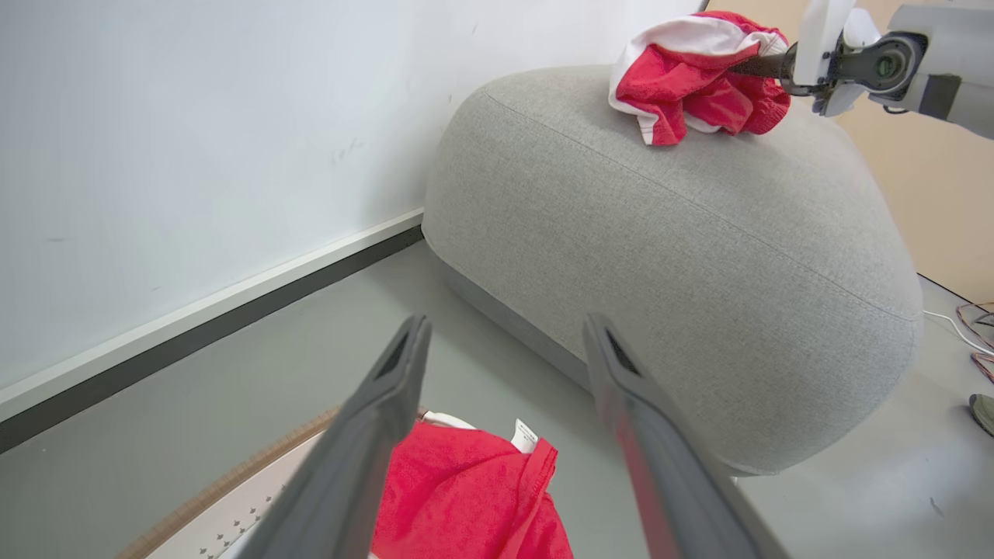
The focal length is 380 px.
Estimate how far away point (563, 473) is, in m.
0.479
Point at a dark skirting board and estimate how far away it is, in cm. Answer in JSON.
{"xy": [234, 320], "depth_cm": 48.8}
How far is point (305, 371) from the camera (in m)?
0.490
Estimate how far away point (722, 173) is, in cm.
37.1
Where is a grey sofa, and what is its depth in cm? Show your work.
Location: (675, 232)
Edge pixels: (458, 108), (908, 370)
Span in pixels = √((908 − 458)² + (370 − 108)²) = 521 px
Real span ≈ 53.0 cm
Distance from the camera = focal length × real span ÷ span in pixels = 380 × 53.0 ÷ 521 = 38.7 cm
